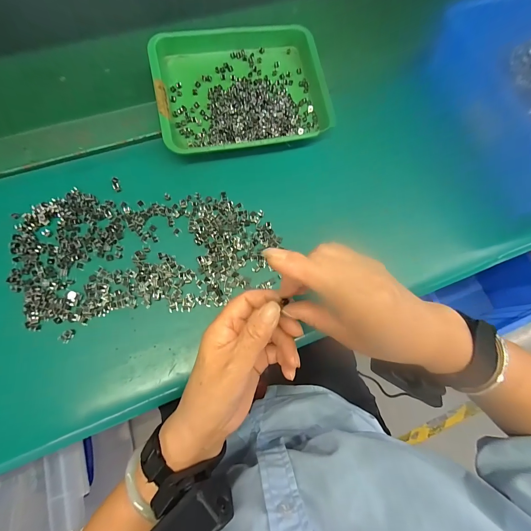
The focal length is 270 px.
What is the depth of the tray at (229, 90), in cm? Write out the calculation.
Endpoints: (153, 90), (328, 90)
Physical span ≈ 22.6 cm
Span in the image = 328 - 153 = 175 px
Depth = focal length × physical span / span in the image = 270 × 22.6 / 175 = 34.9 cm
